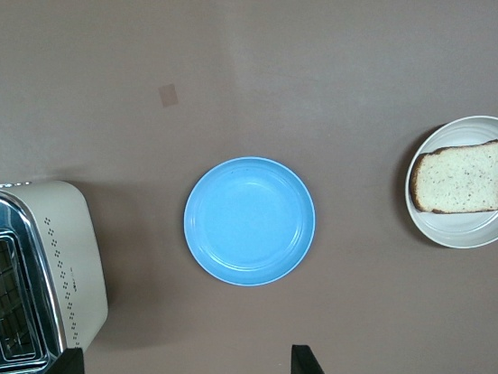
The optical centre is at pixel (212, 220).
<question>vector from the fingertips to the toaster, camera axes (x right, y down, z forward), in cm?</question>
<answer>(-19.0, -4.7, 20.6)</answer>
